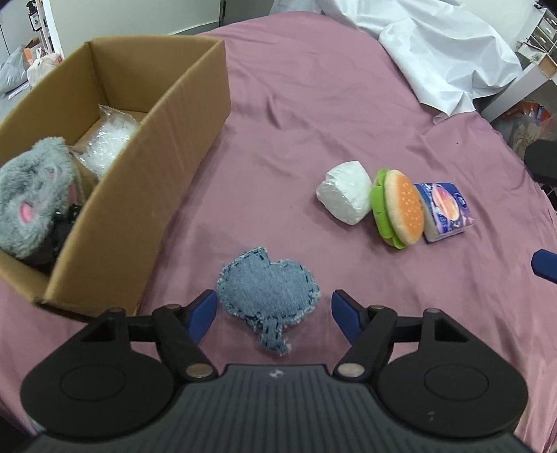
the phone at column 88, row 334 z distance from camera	no phone visible
range pixel column 416, row 279 to the denim plush at column 268, row 296	12 cm
pink cloth position in the image	column 313, row 122
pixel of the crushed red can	no crushed red can in this image
further back: pixel column 456, row 84 or pixel column 244, row 131	pixel column 456, row 84
